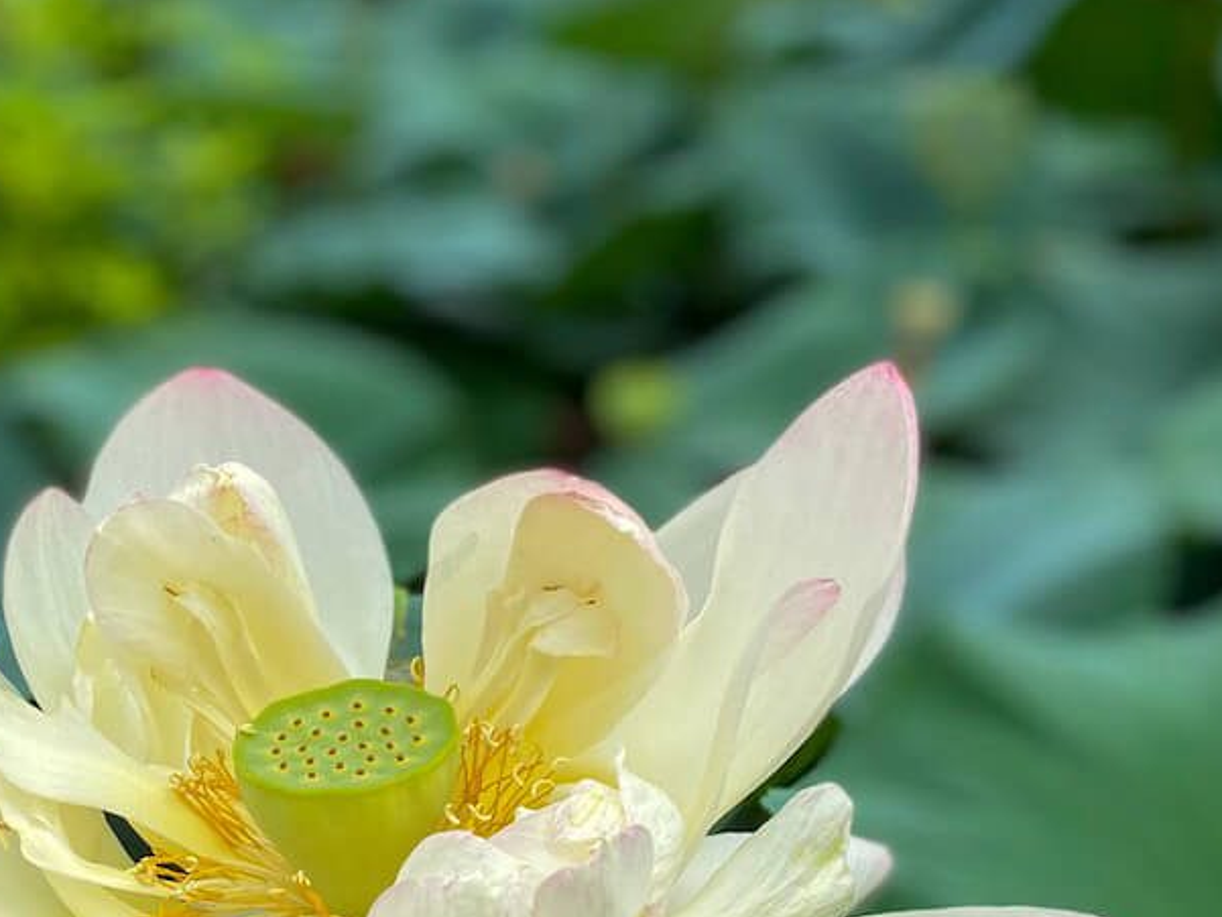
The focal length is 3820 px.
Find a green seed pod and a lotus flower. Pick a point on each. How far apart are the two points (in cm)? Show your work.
Green seed pod: at (350, 781), depth: about 48.3 cm
Lotus flower: at (334, 832), depth: about 48.8 cm
Offset in the image plane: about 0.7 cm
Depth offset = 48.8 - 48.3 = 0.5 cm
Straight-line distance = sqrt(offset in the image plane^2 + depth offset^2) = sqrt(0.7^2 + 0.5^2) = 0.9 cm
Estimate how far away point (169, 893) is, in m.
0.510
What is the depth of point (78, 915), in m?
0.510
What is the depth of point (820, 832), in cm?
47.0
